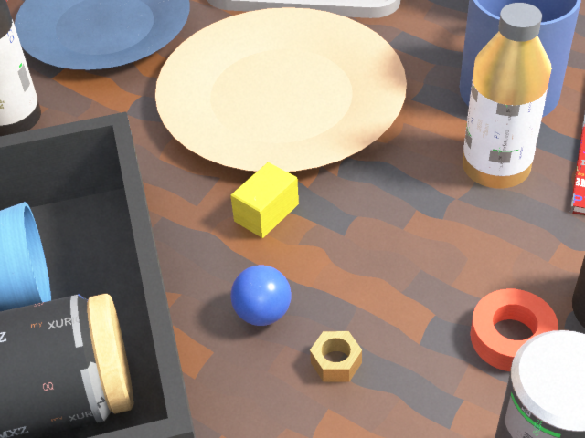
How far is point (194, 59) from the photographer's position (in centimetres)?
91.1

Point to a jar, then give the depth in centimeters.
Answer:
(61, 366), 60.3 centimeters

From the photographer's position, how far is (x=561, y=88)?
86.0cm

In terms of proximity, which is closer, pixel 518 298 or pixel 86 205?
pixel 518 298

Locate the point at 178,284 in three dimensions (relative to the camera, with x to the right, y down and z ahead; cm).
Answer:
(-8.9, 5.1, 74.7)

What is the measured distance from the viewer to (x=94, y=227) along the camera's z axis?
0.79 m

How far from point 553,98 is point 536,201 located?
0.372 ft

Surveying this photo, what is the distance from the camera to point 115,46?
94.3 cm

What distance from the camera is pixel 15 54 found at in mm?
822

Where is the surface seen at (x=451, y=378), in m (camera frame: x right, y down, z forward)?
(0.113, 0.113, 0.680)

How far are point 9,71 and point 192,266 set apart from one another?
0.792 ft

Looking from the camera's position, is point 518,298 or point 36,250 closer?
point 518,298

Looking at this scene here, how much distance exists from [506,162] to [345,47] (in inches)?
8.68

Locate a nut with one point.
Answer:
[335, 344]

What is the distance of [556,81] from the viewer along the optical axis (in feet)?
2.73

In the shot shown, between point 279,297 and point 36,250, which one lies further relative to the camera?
point 36,250

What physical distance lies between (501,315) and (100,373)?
294mm

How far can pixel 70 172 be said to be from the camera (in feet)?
2.58

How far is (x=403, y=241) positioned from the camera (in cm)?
76.6
